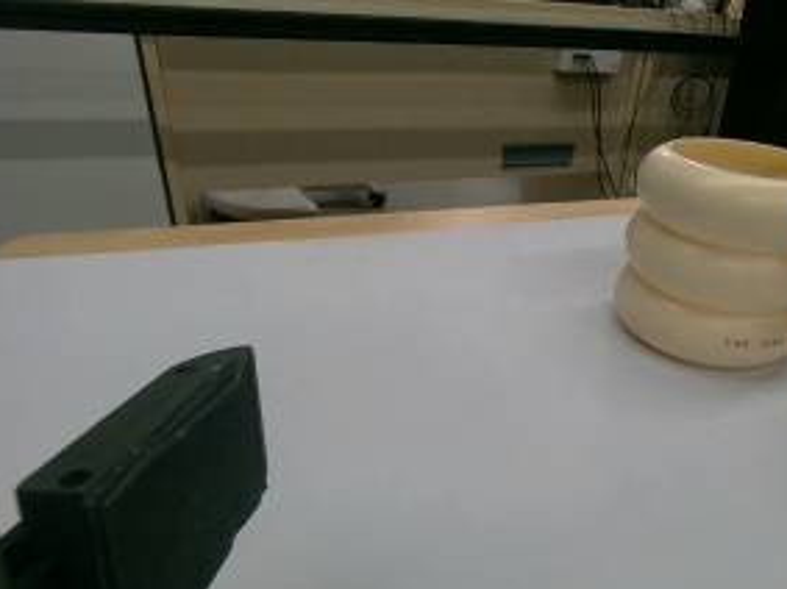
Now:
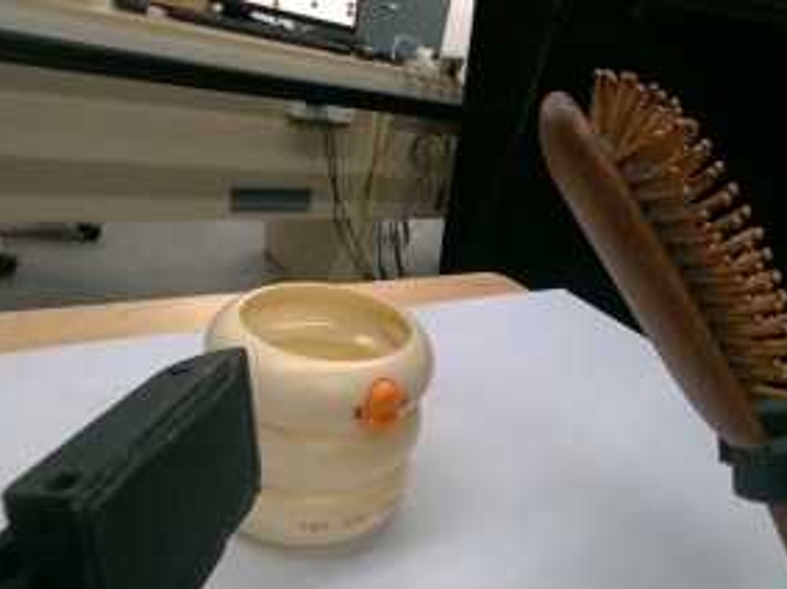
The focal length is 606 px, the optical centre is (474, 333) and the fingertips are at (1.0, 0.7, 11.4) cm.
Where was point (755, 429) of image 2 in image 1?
out of view
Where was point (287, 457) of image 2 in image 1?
[711, 274]
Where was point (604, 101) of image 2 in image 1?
out of view
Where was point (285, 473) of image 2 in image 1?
[708, 290]
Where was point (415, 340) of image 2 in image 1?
out of view
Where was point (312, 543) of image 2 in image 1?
[724, 364]
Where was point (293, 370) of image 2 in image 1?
[738, 187]
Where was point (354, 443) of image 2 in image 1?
[781, 264]
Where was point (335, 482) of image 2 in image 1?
[758, 302]
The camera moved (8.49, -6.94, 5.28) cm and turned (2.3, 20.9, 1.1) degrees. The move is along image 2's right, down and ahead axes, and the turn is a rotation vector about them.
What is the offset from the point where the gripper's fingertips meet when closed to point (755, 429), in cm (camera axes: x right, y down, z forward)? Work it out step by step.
In image 1: out of view, so can't triangulate
Depth by eye: about 18.8 cm
Right of the camera = (x - centre x) * depth / focal length = (755 - 474) * 18.8 / 606 = 8.7 cm
Down from the camera = (y - centre y) * depth / focal length = (429 - 333) * 18.8 / 606 = 3.0 cm
Offset = (right, down, depth) - fingertips = (8.7, 3.0, 18.8) - (1.0, 0.7, 11.4) = (7.7, 2.3, 7.4) cm
Would closing now pinch that exact spot? no
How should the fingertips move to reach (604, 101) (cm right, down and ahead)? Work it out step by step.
In image 1: out of view, so can't triangulate
Depth by eye: about 17.5 cm
Right of the camera = (x - centre x) * depth / focal length = (604 - 474) * 17.5 / 606 = 3.8 cm
Down from the camera = (y - centre y) * depth / focal length = (101 - 333) * 17.5 / 606 = -6.7 cm
Offset = (right, down, depth) - fingertips = (3.8, -6.7, 17.5) - (1.0, 0.7, 11.4) = (2.8, -7.4, 6.1) cm
Would closing now pinch that exact spot? no
